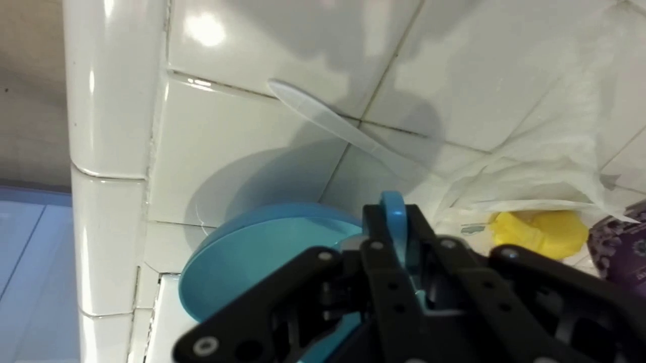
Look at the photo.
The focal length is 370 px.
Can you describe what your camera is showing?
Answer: Your black gripper is over a light blue rounded object on a white tiled counter, with a white plastic knife, crumpled clear plastic and a yellow object nearby.
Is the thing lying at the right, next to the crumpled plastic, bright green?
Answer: No, the thing next to the crumpled plastic is yellow.
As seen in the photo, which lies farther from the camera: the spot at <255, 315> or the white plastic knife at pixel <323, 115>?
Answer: white plastic knife at pixel <323, 115>
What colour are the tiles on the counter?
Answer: White
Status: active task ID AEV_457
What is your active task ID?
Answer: AEV_457
